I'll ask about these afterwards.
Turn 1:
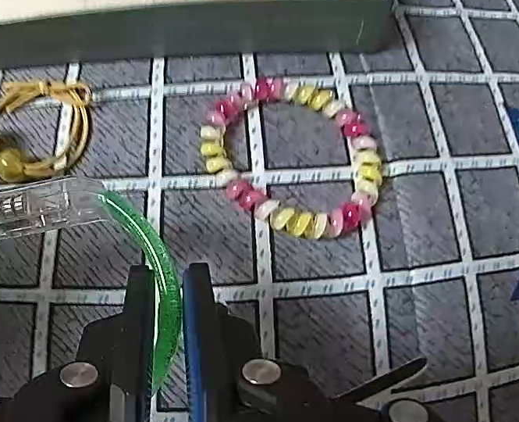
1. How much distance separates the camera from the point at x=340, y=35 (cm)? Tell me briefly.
Roughly 19.6 centimetres.
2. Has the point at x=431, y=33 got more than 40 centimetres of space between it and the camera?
No.
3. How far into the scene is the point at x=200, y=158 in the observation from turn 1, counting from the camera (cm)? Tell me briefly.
I'd say 18.5 centimetres.
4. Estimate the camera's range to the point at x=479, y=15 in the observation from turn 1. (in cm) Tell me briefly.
It's roughly 22.5 centimetres from the lens.
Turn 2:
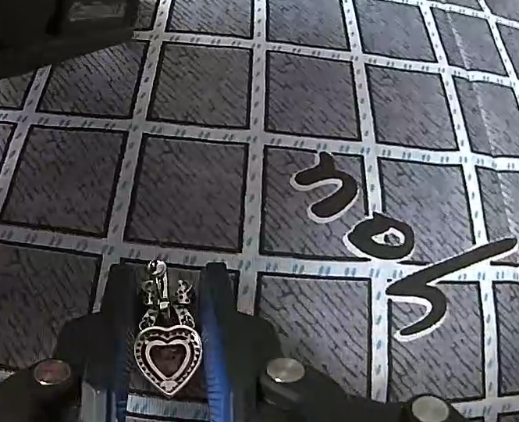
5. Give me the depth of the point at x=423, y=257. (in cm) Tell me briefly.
14.7 centimetres or so.
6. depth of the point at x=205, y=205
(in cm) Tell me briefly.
I'd say 14.5 centimetres.
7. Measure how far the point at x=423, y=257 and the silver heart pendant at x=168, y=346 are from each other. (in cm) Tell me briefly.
That's roughly 8.3 centimetres.
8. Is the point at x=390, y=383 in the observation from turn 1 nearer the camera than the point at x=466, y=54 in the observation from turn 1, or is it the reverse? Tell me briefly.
The point at x=390, y=383 in the observation from turn 1.
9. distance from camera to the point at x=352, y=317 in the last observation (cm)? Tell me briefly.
Somewhere near 13.6 centimetres.
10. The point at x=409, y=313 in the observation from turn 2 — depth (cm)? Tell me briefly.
It's 13.8 centimetres away.
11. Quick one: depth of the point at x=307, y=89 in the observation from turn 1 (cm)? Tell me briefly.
About 19.2 centimetres.
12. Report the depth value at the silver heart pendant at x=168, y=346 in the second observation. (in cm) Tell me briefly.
The camera is 11.9 centimetres from the silver heart pendant at x=168, y=346 in the second observation.
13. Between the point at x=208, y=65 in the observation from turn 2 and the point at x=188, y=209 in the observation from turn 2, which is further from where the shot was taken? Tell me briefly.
Probably the point at x=208, y=65 in the observation from turn 2.
